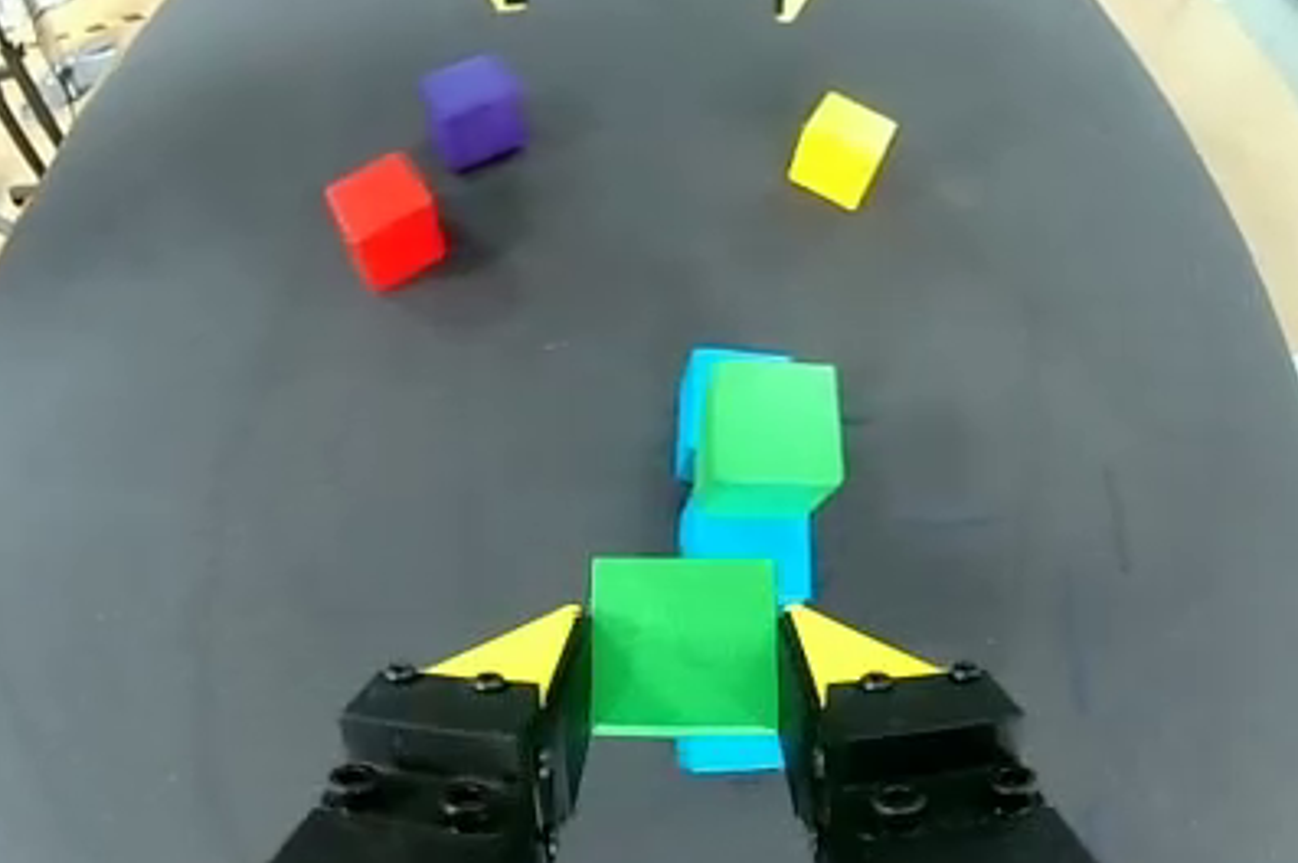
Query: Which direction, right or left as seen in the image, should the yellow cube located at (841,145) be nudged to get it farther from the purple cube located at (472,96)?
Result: Right.
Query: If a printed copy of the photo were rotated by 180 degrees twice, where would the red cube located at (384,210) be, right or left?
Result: Left.
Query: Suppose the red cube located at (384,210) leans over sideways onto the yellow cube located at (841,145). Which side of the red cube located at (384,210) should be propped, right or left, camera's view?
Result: Right.
